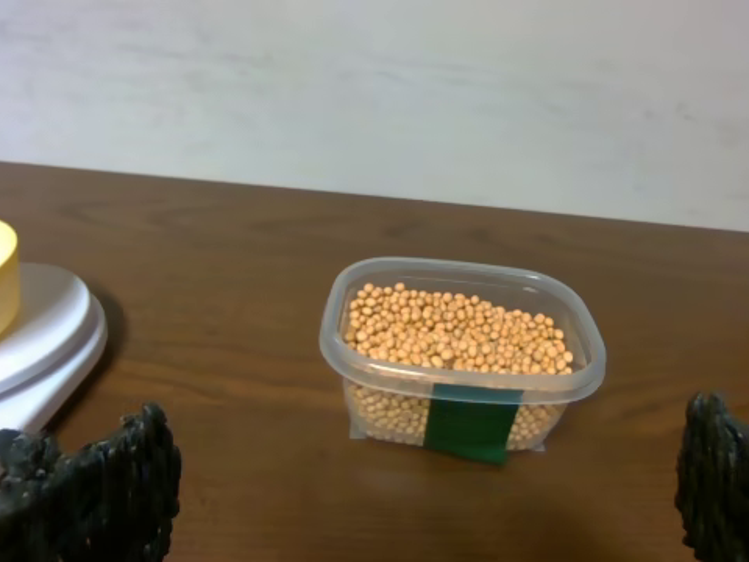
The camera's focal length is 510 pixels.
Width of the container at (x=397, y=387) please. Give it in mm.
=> 151
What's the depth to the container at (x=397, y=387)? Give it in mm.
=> 255
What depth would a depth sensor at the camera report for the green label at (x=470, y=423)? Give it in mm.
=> 275
